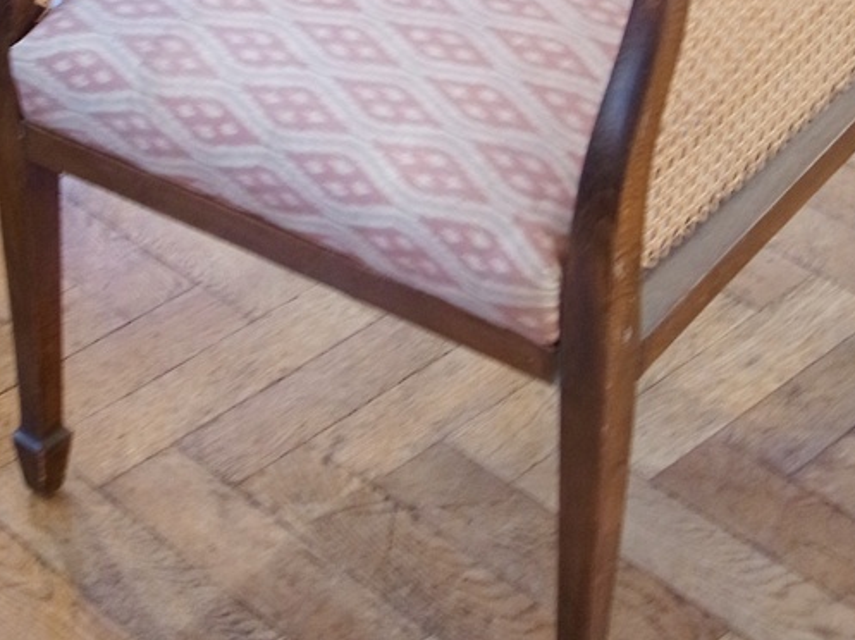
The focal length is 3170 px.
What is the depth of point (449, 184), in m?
2.243
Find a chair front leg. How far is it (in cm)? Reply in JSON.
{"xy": [33, 312], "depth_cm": 255.3}
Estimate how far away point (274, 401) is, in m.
2.757
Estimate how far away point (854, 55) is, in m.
2.527
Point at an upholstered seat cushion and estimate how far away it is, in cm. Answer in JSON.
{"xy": [377, 50], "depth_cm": 233.6}
